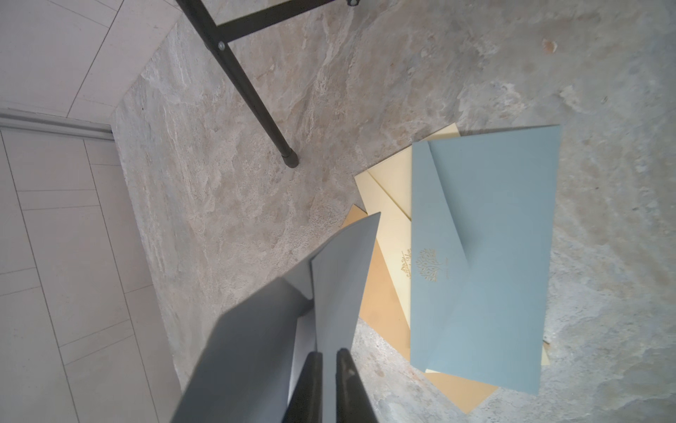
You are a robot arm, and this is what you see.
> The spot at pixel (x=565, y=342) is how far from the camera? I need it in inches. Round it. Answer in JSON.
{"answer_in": 8}
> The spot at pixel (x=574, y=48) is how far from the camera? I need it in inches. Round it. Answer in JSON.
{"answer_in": 7}
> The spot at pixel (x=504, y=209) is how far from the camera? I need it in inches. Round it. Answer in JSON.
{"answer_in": 8}
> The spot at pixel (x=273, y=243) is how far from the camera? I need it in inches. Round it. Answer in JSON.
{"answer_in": 15}
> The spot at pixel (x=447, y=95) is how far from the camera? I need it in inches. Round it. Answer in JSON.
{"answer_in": 9}
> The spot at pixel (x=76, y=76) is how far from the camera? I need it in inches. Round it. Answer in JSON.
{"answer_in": 18}
